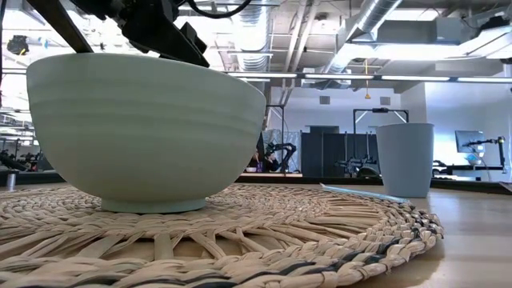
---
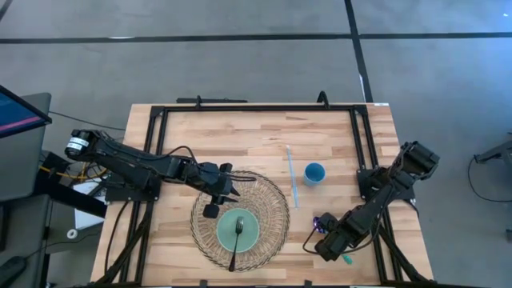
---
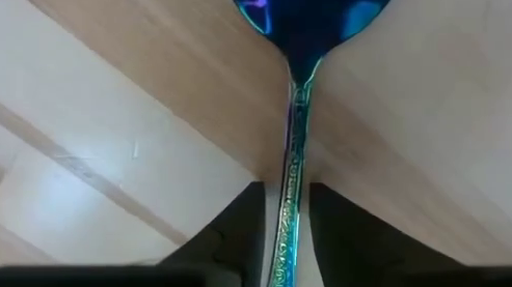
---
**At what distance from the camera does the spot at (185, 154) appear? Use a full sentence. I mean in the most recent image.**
From where the picture was taken, the spot at (185, 154) is about 10.6 cm away.

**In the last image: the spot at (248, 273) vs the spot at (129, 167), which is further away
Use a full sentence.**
Of the spot at (248, 273) and the spot at (129, 167), the more distant from the viewpoint is the spot at (129, 167).

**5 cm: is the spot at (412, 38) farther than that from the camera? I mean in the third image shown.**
yes

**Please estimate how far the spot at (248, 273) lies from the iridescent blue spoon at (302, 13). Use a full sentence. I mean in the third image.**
The actual distance between the spot at (248, 273) and the iridescent blue spoon at (302, 13) is close to 6.2 cm.

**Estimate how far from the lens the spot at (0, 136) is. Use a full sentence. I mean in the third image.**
The spot at (0, 136) lies at roughly 10.9 cm from the camera.

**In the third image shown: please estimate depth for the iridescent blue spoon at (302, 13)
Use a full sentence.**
Along the camera's viewing axis, the iridescent blue spoon at (302, 13) is 8.3 cm out.

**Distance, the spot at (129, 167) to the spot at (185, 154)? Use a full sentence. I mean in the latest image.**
As the crow flies, the spot at (129, 167) to the spot at (185, 154) is 2.0 cm.

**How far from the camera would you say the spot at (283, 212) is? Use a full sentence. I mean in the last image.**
Seen from the camera, the spot at (283, 212) lies at a depth of 10.5 cm.

